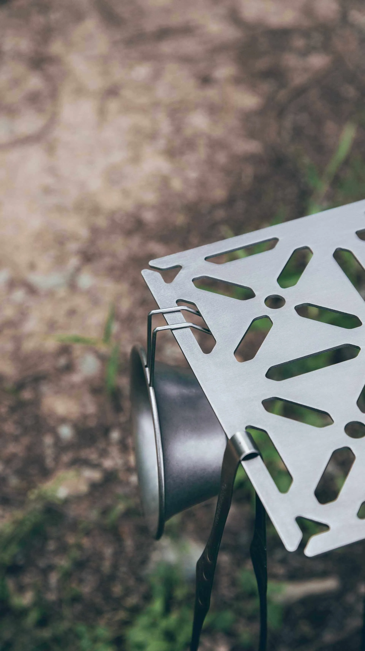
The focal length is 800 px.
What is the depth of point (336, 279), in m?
0.53
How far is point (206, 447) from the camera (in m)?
0.55
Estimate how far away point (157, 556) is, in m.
0.74
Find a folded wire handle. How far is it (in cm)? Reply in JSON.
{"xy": [165, 327], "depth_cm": 51.0}
